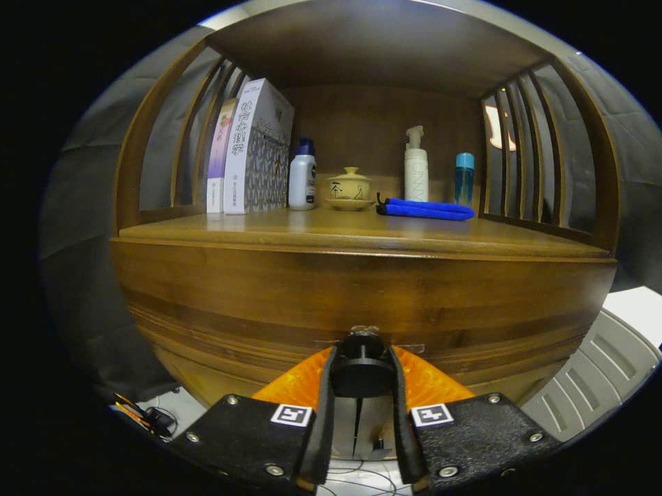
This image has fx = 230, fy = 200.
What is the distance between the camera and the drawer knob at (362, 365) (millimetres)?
101 mm
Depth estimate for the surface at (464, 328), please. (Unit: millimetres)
127 mm
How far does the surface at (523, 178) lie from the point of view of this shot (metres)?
0.254 m
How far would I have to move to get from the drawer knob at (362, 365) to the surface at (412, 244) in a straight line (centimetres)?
8.4 cm
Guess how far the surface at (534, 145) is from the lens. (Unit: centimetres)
20.2 cm
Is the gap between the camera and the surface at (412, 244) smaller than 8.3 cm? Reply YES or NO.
NO
